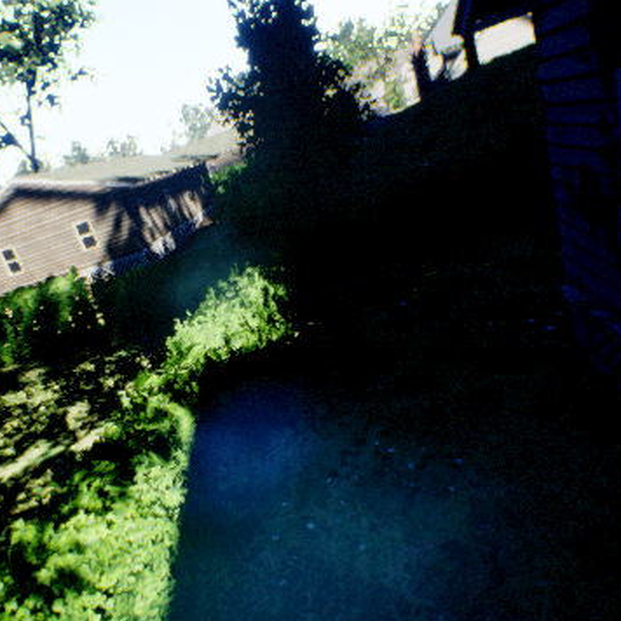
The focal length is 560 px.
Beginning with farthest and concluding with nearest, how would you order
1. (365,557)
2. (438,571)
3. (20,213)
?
(20,213)
(365,557)
(438,571)

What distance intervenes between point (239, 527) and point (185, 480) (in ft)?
4.24

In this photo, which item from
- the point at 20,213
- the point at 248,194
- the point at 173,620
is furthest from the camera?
the point at 20,213

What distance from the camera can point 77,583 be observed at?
323 centimetres

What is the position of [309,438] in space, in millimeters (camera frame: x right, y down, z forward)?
(-37, 1840, 7929)

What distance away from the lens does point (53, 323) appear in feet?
55.6

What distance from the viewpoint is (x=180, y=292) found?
1646 centimetres

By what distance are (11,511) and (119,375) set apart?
5278 millimetres

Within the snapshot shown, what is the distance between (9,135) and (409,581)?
52.9 meters

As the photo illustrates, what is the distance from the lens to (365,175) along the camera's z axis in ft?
91.8

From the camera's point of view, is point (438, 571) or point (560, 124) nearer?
point (438, 571)

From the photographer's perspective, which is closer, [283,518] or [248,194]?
[283,518]

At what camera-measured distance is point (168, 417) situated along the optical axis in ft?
18.4

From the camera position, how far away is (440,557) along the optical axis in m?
5.23

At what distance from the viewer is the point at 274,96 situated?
1707cm

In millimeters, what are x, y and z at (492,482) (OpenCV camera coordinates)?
(1882, 1826, 6092)

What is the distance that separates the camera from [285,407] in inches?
356

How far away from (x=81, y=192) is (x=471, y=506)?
28.0 m

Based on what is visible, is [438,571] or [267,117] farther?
[267,117]

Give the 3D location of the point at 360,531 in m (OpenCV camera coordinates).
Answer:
(0.51, 2.32, 5.82)

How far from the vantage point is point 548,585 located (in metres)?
4.70

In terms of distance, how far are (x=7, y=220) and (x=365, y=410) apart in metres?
28.2

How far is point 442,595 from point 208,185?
45.1 meters
